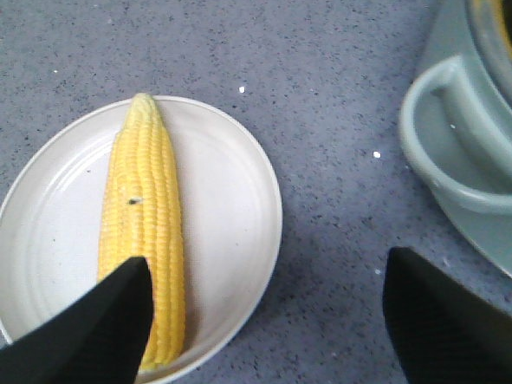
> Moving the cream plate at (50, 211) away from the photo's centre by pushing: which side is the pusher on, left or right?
right
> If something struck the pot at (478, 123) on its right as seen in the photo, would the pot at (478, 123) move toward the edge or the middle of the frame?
the middle
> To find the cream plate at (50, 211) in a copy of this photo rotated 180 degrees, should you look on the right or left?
right
